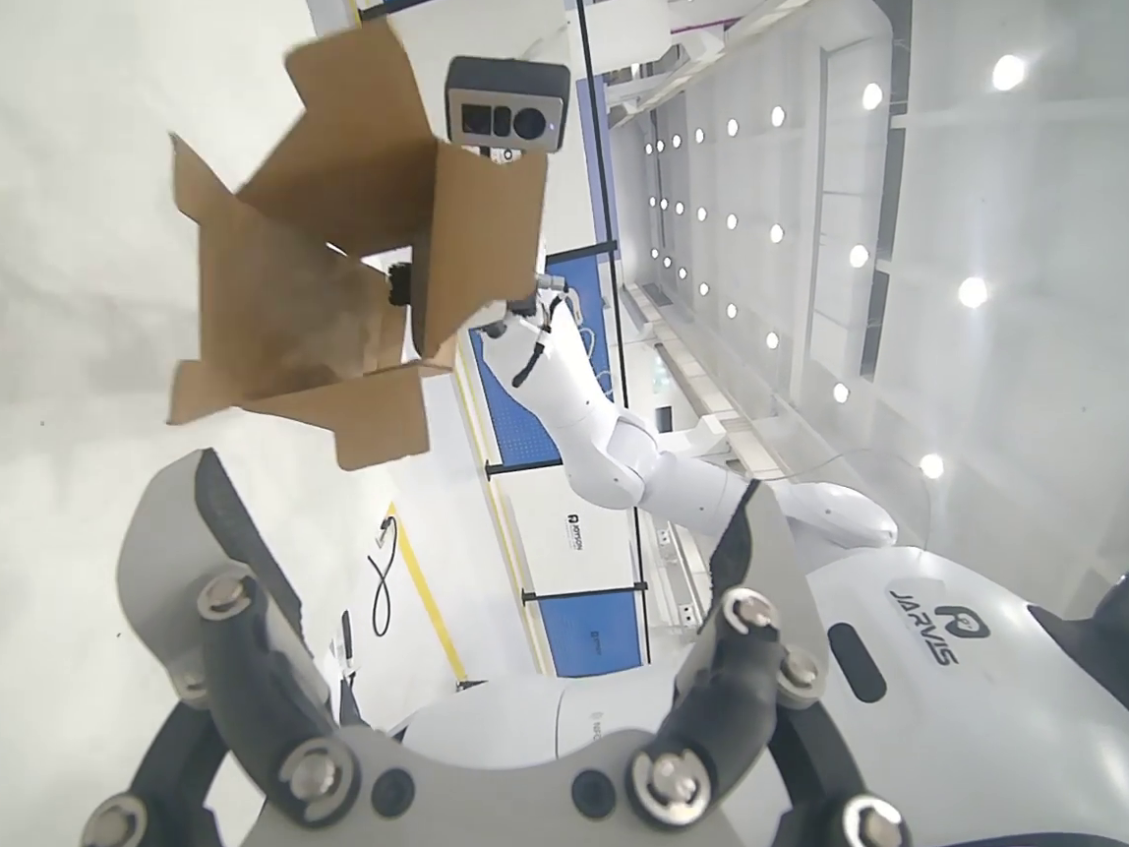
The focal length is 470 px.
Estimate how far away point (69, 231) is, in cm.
23.7
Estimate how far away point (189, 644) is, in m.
0.081
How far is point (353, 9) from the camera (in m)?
2.317
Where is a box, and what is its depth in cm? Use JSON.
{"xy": [303, 335], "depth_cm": 22.6}
